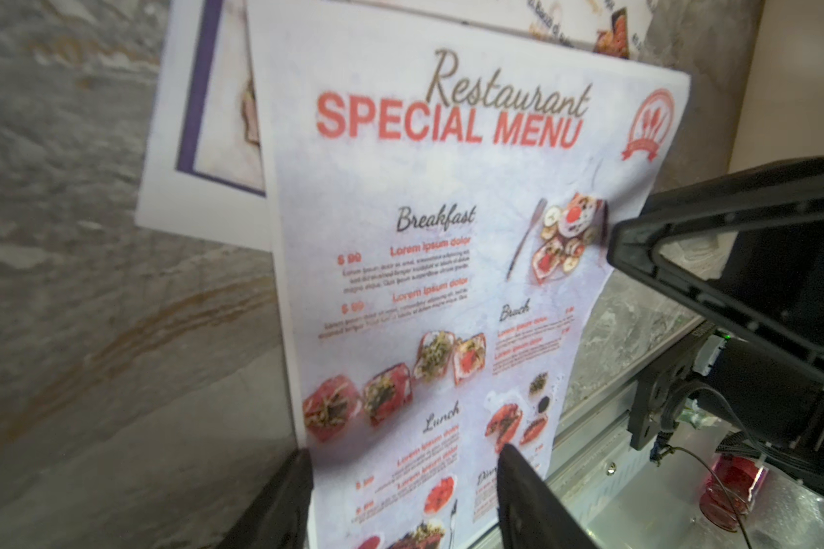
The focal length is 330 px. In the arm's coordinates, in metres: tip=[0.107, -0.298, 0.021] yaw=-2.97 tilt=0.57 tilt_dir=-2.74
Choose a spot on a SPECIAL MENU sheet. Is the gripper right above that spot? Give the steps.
SPECIAL MENU sheet: at (461, 149)
Going straight down, the gripper lands at: (380, 427)
Error right in the picture ≈ 0.026 m
Error up in the picture ≈ 0.079 m
Picture right, in the arm's axes = (cos(yaw), sin(yaw)) = (cos(-2.97), sin(-2.97)) = (-0.985, -0.171)
Picture up, in the arm's axes = (-sin(yaw), cos(yaw)) = (0.171, -0.985)
Move = error right × picture right + error up × picture up = 0.026 × (-0.985, -0.171) + 0.079 × (0.171, -0.985) = (-0.012, -0.082) m
New position = tip + move = (0.107, -0.298) + (-0.012, -0.082) = (0.095, -0.380) m
Distance to move = √((-0.012)² + (-0.082)²) = 0.083 m
Lined up (within 0.02 m)? 0.083 ≥ 0.02, so no
